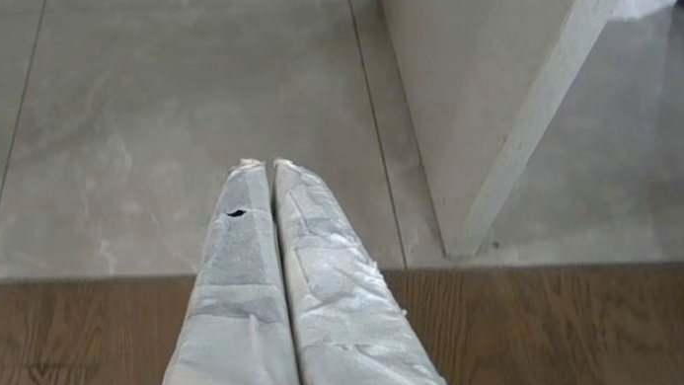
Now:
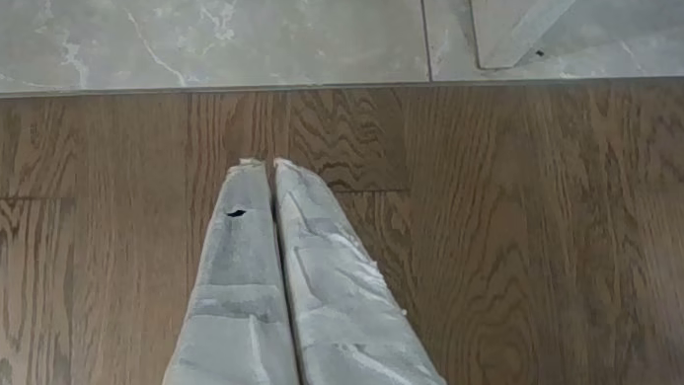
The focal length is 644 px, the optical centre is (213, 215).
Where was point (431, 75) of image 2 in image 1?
[406, 263]
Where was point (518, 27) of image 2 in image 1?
[469, 218]
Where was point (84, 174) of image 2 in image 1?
[108, 345]
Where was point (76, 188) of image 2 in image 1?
[100, 357]
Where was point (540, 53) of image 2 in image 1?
[496, 245]
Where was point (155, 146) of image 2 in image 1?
[171, 322]
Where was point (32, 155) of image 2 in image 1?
[63, 329]
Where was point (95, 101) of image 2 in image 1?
[120, 284]
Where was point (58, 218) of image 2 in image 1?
[83, 383]
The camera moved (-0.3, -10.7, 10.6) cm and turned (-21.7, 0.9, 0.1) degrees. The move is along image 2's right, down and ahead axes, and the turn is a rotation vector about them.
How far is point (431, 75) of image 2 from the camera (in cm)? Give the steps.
Match in image 1: (406, 263)
Lens distortion: small
Without the rotation = (406, 263) rotated by (21.7, -0.9, -0.1) degrees = (403, 13)
Shift in y = 13 - 75 = -62 px
Pixels from centre = 13 - 215 = -202 px
Depth = (focal length × move down - pixels from centre × move ahead) / shift = (644 × (-10.7) - (-202) × 10.6) / (-62) = (-6890.8 - (-2141.2)) / (-62) = -4749.6 / (-62) = 76.6 cm
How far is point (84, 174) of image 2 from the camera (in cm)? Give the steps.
Match in image 1: (108, 345)
Lens distortion: small
Without the rotation = (108, 345) rotated by (21.7, -0.9, -0.1) degrees = (98, 98)
Shift in y = 98 - 174 = -76 px
Pixels from centre = 98 - 215 = -117 px
Depth = (focal length × move down - pixels from centre × move ahead) / shift = (644 × (-10.7) - (-117) × 10.6) / (-76) = (-6890.8 - (-1240.2)) / (-76) = -5650.6 / (-76) = 74.4 cm
